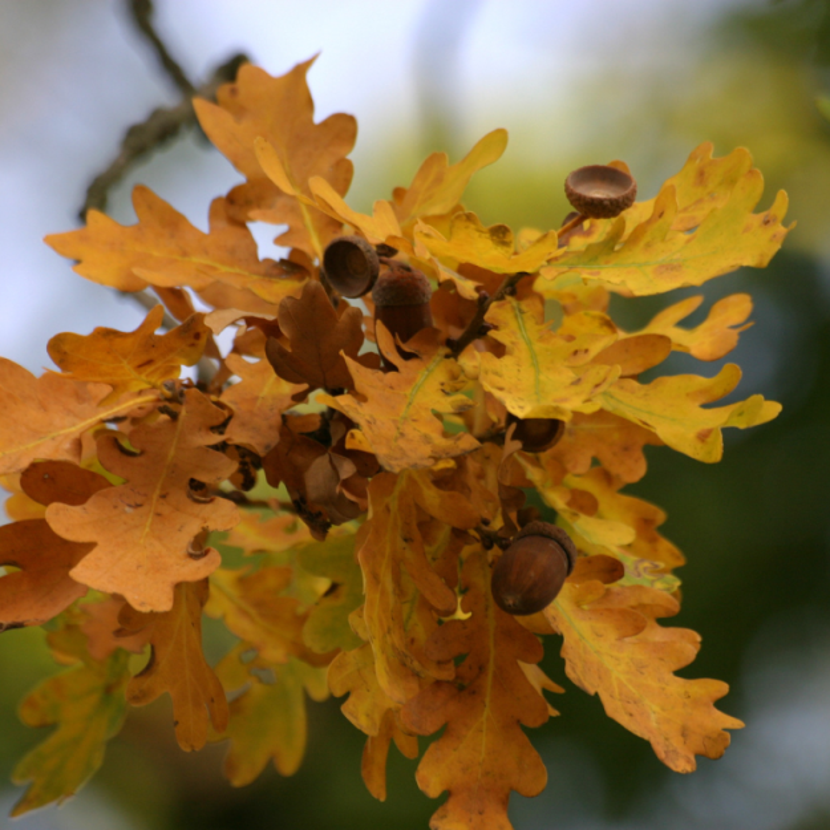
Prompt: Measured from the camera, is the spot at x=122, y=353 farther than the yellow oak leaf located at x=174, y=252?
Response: no

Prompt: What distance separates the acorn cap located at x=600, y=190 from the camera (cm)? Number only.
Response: 28.8

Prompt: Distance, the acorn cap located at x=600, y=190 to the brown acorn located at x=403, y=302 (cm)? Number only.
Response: 5.3

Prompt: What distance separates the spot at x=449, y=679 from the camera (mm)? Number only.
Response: 281

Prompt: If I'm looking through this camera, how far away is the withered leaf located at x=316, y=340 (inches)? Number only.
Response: 10.7

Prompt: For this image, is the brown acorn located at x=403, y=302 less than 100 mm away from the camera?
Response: no

